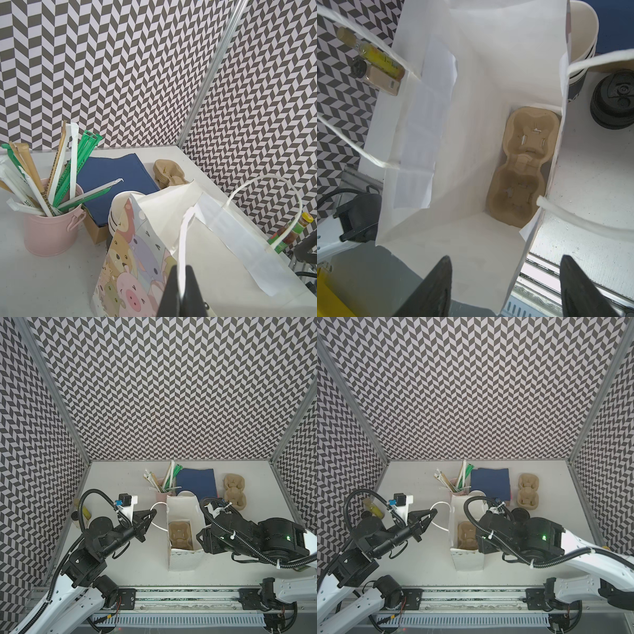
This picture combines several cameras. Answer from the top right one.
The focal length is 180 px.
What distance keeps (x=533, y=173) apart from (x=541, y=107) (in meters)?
0.120

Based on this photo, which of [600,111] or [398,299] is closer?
[600,111]

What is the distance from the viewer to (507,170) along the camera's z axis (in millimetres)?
348

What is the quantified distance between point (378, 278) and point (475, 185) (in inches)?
15.76

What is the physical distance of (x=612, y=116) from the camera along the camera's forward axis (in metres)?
0.287

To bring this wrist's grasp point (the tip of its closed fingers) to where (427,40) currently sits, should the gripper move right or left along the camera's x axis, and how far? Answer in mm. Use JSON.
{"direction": "left", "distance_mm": 54}

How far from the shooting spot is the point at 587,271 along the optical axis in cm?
29.8

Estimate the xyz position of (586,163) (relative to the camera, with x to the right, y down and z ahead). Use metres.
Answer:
(0.211, 0.009, 0.319)

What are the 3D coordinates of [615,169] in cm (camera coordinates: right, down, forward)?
(25.3, 1.8, 29.8)

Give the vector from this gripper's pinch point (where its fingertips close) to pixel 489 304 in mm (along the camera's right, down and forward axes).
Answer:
(-2, 47, 34)

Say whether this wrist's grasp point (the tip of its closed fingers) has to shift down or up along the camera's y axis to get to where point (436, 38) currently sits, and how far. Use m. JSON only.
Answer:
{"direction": "up", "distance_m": 0.154}

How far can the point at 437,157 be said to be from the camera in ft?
0.687

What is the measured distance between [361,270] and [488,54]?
605mm

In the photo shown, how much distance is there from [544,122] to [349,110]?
0.615m

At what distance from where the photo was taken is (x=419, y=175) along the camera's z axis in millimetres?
189

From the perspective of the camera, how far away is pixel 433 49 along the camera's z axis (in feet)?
0.545

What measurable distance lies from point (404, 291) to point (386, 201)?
399mm

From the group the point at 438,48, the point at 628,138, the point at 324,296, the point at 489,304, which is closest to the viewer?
the point at 489,304

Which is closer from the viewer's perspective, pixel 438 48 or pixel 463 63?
pixel 438 48

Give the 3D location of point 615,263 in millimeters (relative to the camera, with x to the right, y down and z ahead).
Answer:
(240, 168, 282)

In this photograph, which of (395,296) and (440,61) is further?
(395,296)

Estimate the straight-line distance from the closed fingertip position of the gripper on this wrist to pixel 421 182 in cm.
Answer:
12.5

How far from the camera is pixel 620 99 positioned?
0.282 metres

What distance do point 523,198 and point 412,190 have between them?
0.221 meters

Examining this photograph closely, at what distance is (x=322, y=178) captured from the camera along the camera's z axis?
59.3 centimetres

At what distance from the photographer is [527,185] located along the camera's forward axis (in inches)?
13.22

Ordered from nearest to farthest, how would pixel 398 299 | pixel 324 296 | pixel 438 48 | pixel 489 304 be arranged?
pixel 489 304 → pixel 438 48 → pixel 398 299 → pixel 324 296
